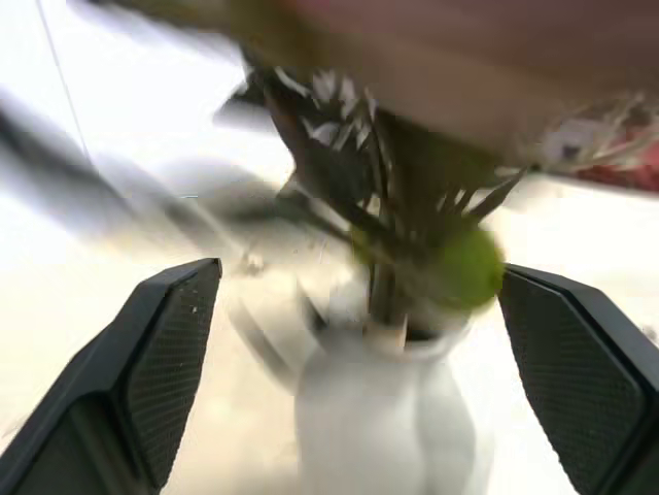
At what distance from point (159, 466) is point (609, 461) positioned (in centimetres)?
7.3

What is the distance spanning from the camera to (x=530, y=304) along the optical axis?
0.288 ft

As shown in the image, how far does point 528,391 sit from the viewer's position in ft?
0.287

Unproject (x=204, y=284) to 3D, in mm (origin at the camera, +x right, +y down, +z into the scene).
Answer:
(-29, 8, 93)

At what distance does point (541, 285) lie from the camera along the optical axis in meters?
0.084

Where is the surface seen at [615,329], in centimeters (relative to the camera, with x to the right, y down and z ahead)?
(4.8, 1.3, 6.7)

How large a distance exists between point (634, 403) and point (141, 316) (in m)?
0.078

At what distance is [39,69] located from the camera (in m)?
0.392

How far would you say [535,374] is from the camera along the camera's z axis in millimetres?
85

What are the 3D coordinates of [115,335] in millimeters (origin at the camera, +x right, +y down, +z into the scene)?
(-34, 14, 65)

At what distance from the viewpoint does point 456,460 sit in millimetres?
213

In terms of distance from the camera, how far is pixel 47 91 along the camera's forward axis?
15.84 inches

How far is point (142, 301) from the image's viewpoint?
0.073m

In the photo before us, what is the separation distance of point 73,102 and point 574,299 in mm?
495

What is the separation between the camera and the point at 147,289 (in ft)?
0.251
